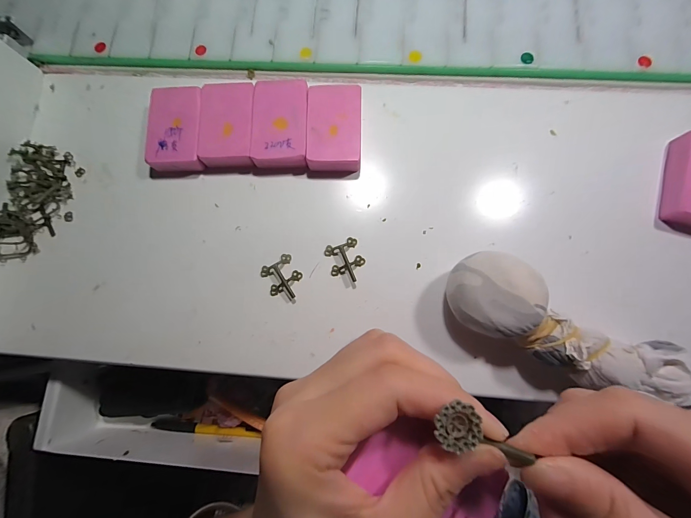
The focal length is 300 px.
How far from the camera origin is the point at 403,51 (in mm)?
262

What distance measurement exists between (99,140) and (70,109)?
47 millimetres

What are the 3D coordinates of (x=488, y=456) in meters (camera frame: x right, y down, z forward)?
(0.047, 0.065, 0.098)

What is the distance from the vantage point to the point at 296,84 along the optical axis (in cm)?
25.0

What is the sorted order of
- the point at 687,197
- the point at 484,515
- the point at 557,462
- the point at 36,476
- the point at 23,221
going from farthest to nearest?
the point at 36,476, the point at 23,221, the point at 687,197, the point at 484,515, the point at 557,462

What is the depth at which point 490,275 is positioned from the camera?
0.624 feet

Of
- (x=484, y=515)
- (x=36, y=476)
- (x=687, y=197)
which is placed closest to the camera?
(x=484, y=515)

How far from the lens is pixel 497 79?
26.0cm

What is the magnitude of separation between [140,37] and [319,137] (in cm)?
20.7

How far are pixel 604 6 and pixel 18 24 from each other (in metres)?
0.529

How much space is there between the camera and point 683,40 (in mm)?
251

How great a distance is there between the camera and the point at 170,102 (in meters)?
0.247

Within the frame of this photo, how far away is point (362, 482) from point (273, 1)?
0.368m

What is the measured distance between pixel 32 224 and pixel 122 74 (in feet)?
0.513

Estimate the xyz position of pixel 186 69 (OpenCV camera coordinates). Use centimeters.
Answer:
(-14.8, -17.6, 27.7)

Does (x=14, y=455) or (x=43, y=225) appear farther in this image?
(x=14, y=455)

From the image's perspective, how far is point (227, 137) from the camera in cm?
24.4

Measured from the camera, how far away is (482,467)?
0.098 meters

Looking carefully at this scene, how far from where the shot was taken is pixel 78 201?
261mm

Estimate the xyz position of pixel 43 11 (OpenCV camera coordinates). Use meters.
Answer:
(-0.291, -0.238, 0.287)

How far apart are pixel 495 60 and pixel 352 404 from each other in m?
0.296

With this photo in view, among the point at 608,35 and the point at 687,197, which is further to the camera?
the point at 608,35

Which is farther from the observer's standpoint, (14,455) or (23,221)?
(14,455)
